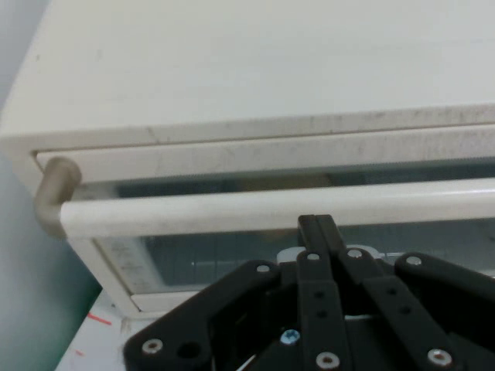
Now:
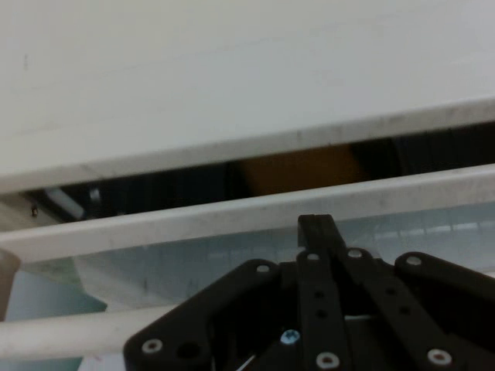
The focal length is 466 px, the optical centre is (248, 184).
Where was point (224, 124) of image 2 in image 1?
[257, 108]
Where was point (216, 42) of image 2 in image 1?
[251, 55]
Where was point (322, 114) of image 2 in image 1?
[329, 107]
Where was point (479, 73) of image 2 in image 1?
[436, 91]
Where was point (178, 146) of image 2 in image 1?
[222, 120]
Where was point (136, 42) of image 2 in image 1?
[188, 50]
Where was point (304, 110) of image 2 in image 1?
[316, 104]
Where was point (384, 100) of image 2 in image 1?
[372, 102]
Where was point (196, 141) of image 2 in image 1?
[236, 117]
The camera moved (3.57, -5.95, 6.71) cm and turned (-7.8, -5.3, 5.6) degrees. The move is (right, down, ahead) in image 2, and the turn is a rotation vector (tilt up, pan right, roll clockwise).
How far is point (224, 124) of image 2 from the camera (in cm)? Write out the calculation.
Match in image 1: (257, 108)
Lens distortion: small
Corrected for the turn = (257, 108) rotated by (7.8, 5.3, -5.6) degrees = (290, 38)
Shift in y = 38 − 124 = -86 px
Pixels from centre = 38 − 184 = -146 px
Depth = (focal length × move down − pixels from centre × move ahead) ÷ shift = (466 × (-5.95) − (-146) × 6.71) ÷ (-86) = (-2772.7 − (-979.66)) ÷ (-86) = -1793.04 ÷ (-86) = 20.8 cm
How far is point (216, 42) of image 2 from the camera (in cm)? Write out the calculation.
Match in image 1: (251, 55)
Lens distortion: small
Corrected for the turn = (251, 55) rotated by (7.8, 5.3, -5.6) degrees = (279, -19)
Shift in x = 279 − 216 = 63 px
Pixels from centre = 279 − 248 = 31 px
Depth = (focal length × move right − pixels from centre × move ahead) ÷ shift = (466 × 3.57 − 31 × 6.71) ÷ 63 = (1663.62 − 208.01) ÷ 63 = 1455.61 ÷ 63 = 23.1 cm
